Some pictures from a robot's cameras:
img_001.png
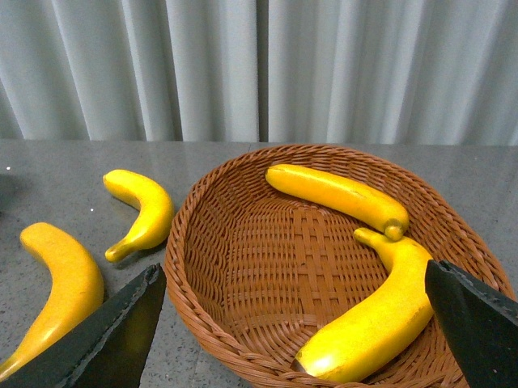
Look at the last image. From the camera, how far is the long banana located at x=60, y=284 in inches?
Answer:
10.3 inches.
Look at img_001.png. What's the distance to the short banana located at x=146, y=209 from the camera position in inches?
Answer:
14.0 inches.
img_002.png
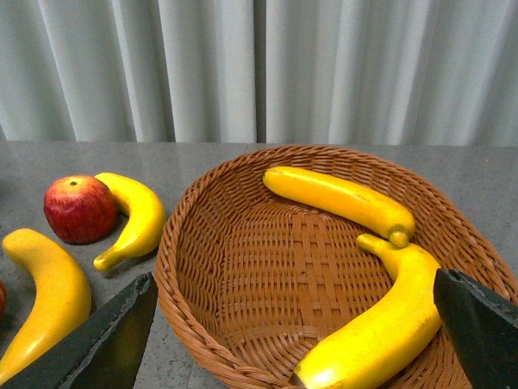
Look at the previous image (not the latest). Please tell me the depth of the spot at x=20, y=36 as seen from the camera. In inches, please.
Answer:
21.8 inches.
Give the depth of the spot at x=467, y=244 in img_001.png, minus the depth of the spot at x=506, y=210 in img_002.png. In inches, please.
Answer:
-6.8 inches.
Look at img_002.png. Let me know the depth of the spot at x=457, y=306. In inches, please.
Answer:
3.5 inches.
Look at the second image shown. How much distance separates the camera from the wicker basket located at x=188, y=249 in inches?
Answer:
11.5 inches.
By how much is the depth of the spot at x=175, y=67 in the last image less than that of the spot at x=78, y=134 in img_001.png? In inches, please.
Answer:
3.7 inches.
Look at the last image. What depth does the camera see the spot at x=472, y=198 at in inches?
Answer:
18.2 inches.
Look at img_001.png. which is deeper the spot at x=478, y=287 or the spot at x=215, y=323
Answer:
The spot at x=215, y=323.
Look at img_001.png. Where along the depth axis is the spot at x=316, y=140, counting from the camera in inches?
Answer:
26.2 inches.
